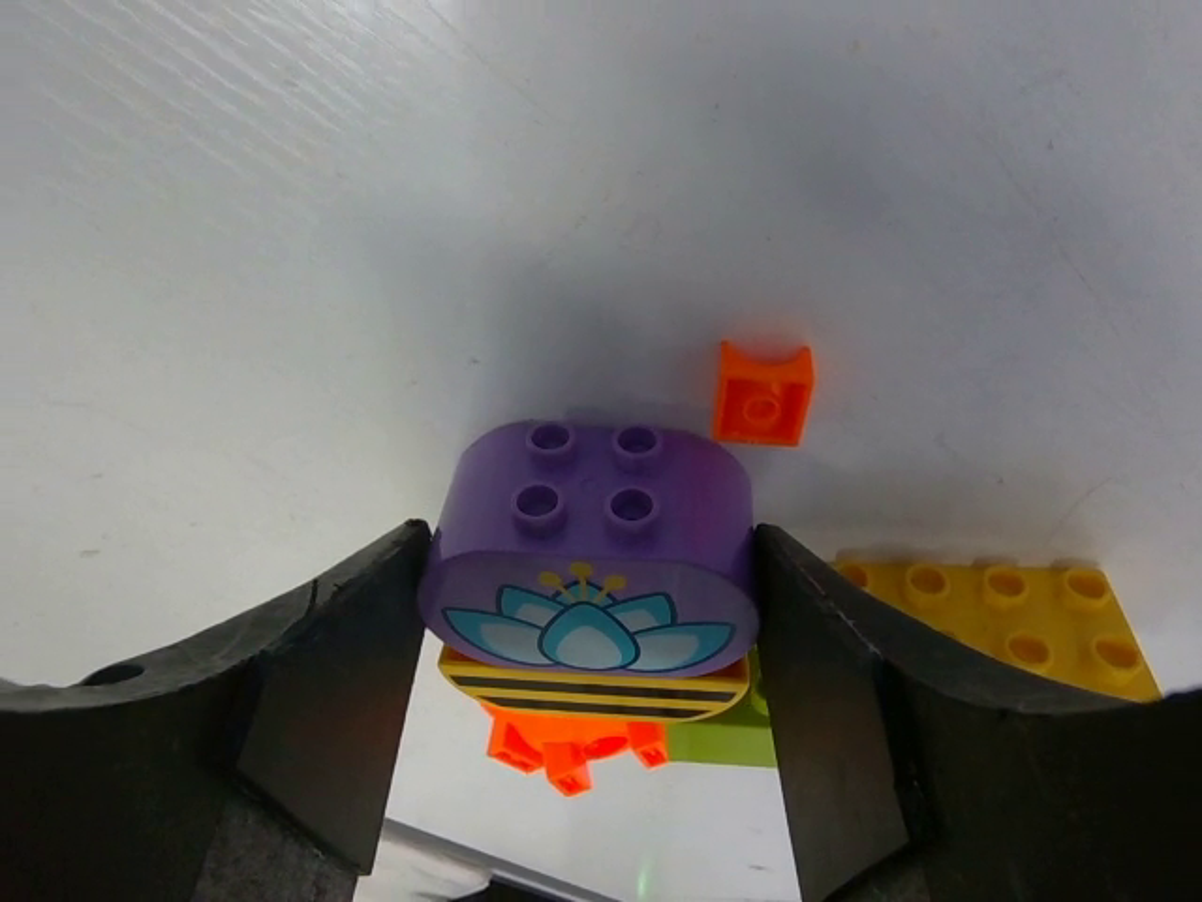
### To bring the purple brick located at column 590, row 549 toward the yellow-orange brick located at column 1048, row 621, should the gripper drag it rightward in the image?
yes

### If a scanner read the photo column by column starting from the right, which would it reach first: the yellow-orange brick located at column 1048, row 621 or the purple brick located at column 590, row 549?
the yellow-orange brick

